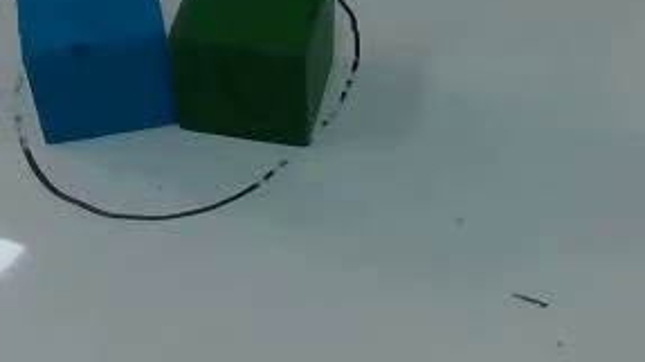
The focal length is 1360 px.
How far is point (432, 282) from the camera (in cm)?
45.7
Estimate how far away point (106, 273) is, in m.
0.464
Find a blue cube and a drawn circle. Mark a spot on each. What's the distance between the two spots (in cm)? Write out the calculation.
Blue cube: at (91, 14), depth ≈ 47.4 cm
Drawn circle: at (335, 100), depth ≈ 51.3 cm
Offset in the image plane ≈ 9.1 cm
Depth offset = 51.3 - 47.4 = 3.9 cm
Straight-line distance = sqrt(offset in the image plane^2 + depth offset^2) = sqrt(9.1^2 + 3.9^2) = 9.9 cm
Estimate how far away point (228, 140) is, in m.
0.501
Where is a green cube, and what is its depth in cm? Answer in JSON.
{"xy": [250, 43], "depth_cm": 46.3}
